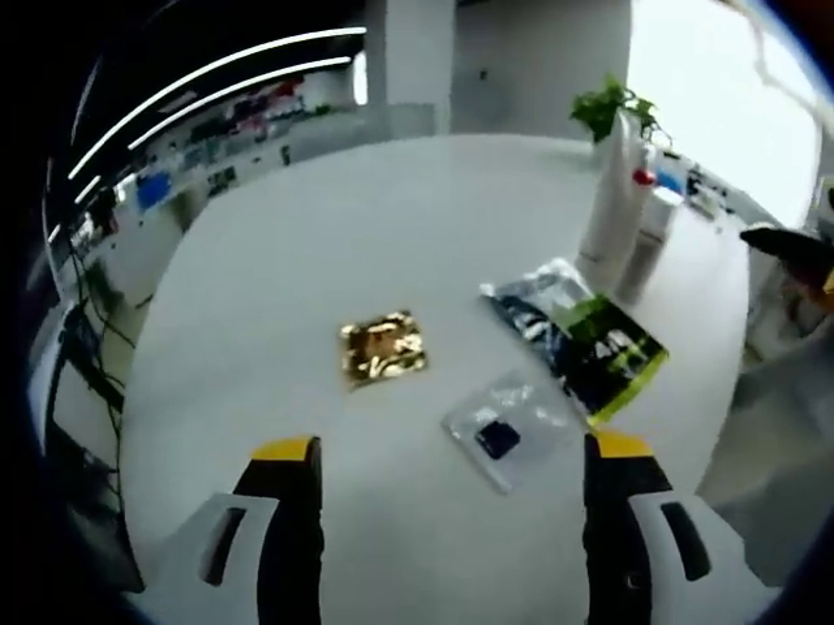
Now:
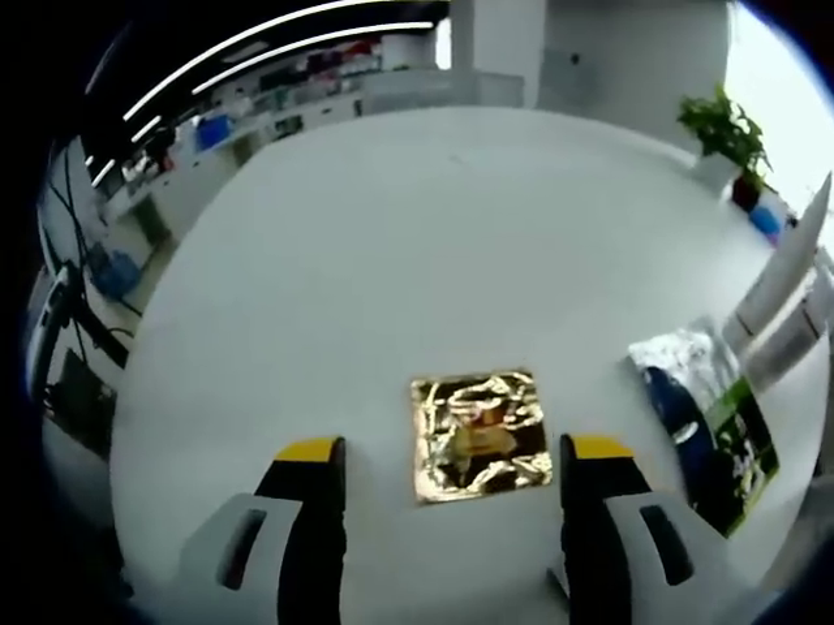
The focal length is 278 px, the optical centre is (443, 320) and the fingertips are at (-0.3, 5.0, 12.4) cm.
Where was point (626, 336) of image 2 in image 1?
[484, 282]
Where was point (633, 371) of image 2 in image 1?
[491, 301]
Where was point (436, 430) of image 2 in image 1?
[355, 349]
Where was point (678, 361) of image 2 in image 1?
[525, 290]
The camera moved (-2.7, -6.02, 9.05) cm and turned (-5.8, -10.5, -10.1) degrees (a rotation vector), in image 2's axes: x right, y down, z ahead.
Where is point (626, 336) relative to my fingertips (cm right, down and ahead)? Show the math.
Match in image 1: (484, 282)
Lens distortion: too large to triangulate
Estimated depth ≈ 15.5 cm
Right of the camera ≈ 12.1 cm
Down from the camera ≈ 1.1 cm
Offset = (right, down, depth) − fingertips = (12.1, 1.1, 15.5) − (-0.3, 5.0, 12.4) = (12.4, -3.9, 3.1) cm
Is that point where the fingertips would close? no
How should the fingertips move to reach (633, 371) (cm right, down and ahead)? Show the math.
Match in image 1: (491, 301)
Lens distortion: too large to triangulate
Estimated depth ≈ 13.8 cm
Right of the camera ≈ 11.6 cm
Down from the camera ≈ 3.1 cm
Offset = (right, down, depth) − fingertips = (11.6, 3.1, 13.8) − (-0.3, 5.0, 12.4) = (11.9, -1.9, 1.4) cm
Is that point where the fingertips would close? no
